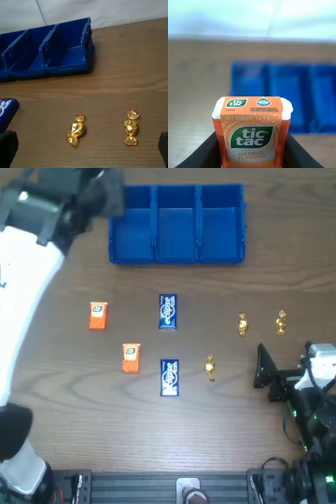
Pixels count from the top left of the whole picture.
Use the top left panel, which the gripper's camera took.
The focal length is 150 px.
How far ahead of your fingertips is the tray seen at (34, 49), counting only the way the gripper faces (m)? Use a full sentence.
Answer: The remaining forward travel before the fingers are even with the tray seen at (34, 49) is 0.398 m.
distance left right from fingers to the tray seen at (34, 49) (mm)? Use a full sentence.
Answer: To line the gripper up with the tray seen at (34, 49), it needs to move 180 mm to the left.
